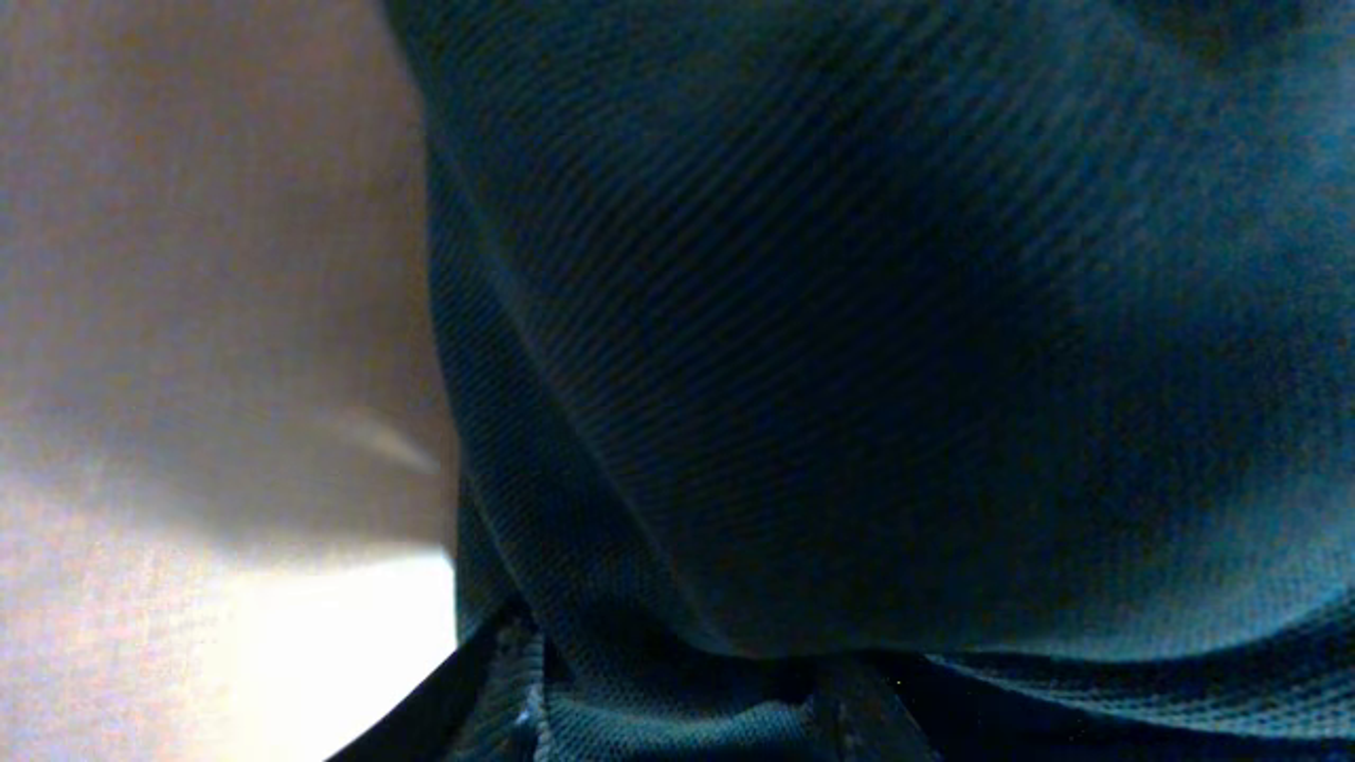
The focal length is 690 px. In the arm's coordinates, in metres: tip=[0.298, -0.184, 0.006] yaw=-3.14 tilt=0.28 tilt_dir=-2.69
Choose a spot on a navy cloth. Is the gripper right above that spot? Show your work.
Navy cloth: at (896, 261)
Where the gripper would land: (674, 625)
Error right in the image ≈ 0.017 m
Error up in the image ≈ 0.052 m
Image right, in the arm's axes = (cos(yaw), sin(yaw)) = (cos(-3.14), sin(-3.14)) = (-1.000, -0.002)
Image up, in the arm's axes = (-sin(yaw), cos(yaw)) = (0.002, -1.000)
Move = error right · image right + error up · image up = 0.017 · (-1.000, -0.002) + 0.052 · (0.002, -1.000) = (-0.017, -0.052) m
New position = tip + move = (0.298, -0.184) + (-0.017, -0.052) = (0.281, -0.236) m
Distance to move = √((-0.017)² + (-0.052)²) = 0.055 m
Lined up (within 0.02 m)? 0.055 ≥ 0.02, so no
